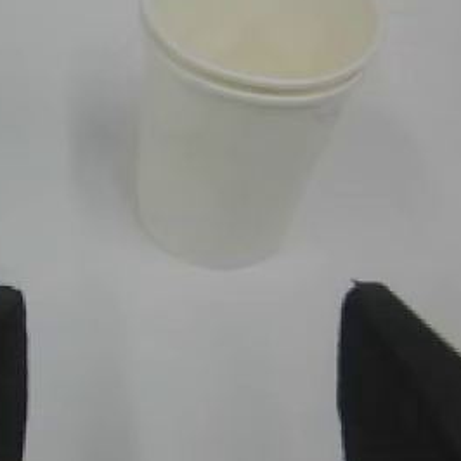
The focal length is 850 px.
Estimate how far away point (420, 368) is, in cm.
9.2
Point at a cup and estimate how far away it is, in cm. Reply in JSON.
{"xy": [262, 32], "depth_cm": 27.3}
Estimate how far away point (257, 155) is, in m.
0.231
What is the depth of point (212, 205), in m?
0.250
